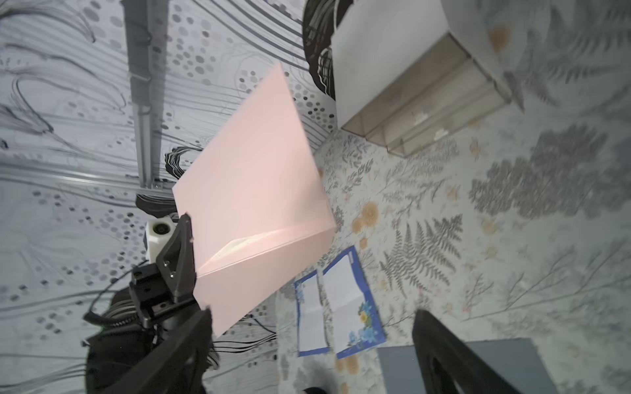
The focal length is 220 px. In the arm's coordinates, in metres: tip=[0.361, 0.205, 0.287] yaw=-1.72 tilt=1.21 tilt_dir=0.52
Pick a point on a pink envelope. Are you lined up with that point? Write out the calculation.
Pink envelope: pixel (250, 194)
Going straight down, the gripper lands at: (536, 304)
Gap right in the picture ≈ -0.080 m
Gap up in the picture ≈ 0.079 m
Picture right, in the arm's axes = (cos(yaw), sin(yaw)) = (cos(-1.72), sin(-1.72)) = (-0.149, -0.989)
Picture up, in the arm's axes = (-sin(yaw), cos(yaw)) = (0.989, -0.149)
Move = gap right × picture right + gap up × picture up = -0.080 × (-0.149, -0.989) + 0.079 × (0.989, -0.149) = (0.090, 0.067) m
New position = tip + move = (0.361, 0.205) + (0.090, 0.067) = (0.451, 0.272) m
Length of the move = √(0.090² + 0.067²) = 0.112 m
Lined up (within 0.02 m)? 0.112 ≥ 0.02, so no
